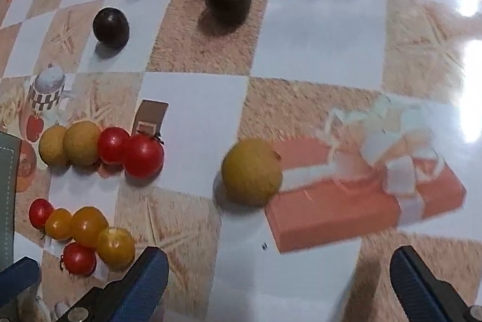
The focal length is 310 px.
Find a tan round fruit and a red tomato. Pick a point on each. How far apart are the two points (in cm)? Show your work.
Tan round fruit: pixel (251, 166), depth ~ 12.2 cm
Red tomato: pixel (113, 139), depth ~ 14.4 cm
Gap across the image ~ 7.7 cm
Depth gap = 14.4 - 12.2 = 2.2 cm
Straight-line distance = sqrt(gap across the image**2 + depth gap**2) = sqrt(7.7**2 + 2.2**2) = 8.0 cm
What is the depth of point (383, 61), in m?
0.141
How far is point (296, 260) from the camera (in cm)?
13.7
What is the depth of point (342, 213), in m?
0.136
